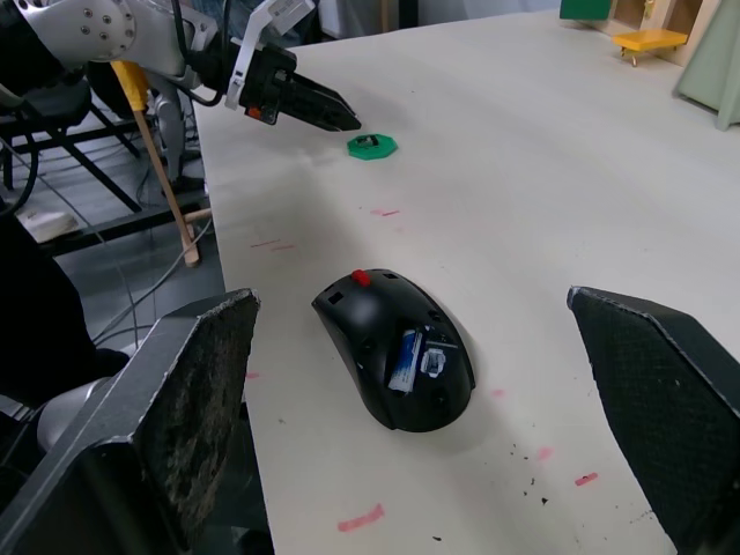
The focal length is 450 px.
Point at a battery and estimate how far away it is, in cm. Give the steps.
Location: (406, 354)
Endpoints: (399, 391), (412, 330)
Apparent size = sqrt((412 - 399)^2 + (391 - 330)^2) = 62 px
Real size: about 3.2 cm
Distance from the camera = focal length * real size / apparent size = 450 * 3.2 / 62 = 23.2 cm
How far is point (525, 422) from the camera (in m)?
0.218
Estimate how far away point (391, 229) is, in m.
0.347
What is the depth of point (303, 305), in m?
0.290
